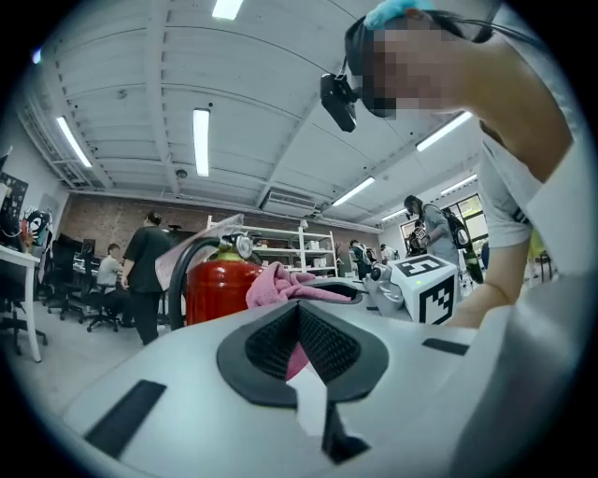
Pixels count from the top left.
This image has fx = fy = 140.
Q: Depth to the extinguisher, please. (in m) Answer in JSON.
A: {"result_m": 0.16}
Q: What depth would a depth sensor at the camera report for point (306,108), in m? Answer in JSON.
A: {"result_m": 1.58}
